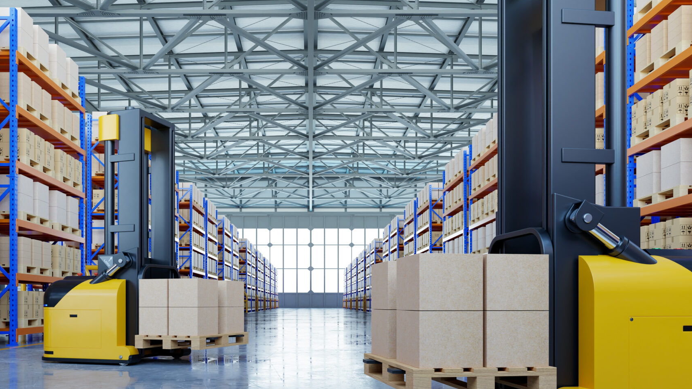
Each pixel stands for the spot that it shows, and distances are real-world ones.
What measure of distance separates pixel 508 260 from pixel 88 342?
4.79 metres

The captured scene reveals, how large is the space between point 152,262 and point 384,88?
53.2 ft

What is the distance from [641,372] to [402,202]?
41062 millimetres

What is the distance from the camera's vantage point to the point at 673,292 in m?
3.88

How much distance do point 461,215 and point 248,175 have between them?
20.7m

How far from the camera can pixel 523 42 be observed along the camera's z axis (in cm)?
489

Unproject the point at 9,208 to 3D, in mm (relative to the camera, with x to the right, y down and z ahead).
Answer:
(-4444, 180, 9586)

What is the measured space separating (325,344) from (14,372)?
4.70 meters

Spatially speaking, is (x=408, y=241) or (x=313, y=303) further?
(x=313, y=303)

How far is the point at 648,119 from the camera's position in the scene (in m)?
8.21

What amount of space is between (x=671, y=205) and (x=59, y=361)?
627 cm

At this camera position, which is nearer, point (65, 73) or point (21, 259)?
point (21, 259)

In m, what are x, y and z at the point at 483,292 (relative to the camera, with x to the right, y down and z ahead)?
(0.72, 0.52, 3.93)

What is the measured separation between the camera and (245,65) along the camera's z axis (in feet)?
63.5

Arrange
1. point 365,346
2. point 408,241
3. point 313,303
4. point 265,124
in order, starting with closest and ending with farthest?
1. point 365,346
2. point 408,241
3. point 265,124
4. point 313,303

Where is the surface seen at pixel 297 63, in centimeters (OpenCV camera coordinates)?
(-120, -323, 1819)

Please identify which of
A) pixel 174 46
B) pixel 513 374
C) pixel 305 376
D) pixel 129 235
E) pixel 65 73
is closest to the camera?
pixel 513 374

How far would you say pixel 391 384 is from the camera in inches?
163

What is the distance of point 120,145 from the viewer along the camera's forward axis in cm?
775

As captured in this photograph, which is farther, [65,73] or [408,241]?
[408,241]

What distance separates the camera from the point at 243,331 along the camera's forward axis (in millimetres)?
8272

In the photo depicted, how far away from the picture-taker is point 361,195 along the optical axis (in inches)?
1711

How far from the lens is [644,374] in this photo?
382 centimetres
